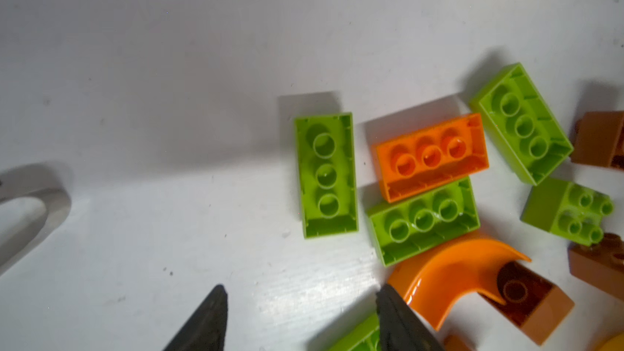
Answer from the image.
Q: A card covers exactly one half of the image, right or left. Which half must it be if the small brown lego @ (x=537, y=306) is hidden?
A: right
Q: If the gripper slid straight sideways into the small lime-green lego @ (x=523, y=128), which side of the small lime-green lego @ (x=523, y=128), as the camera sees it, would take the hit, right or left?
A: left
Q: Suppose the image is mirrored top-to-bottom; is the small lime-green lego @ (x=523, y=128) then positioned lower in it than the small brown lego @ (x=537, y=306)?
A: yes
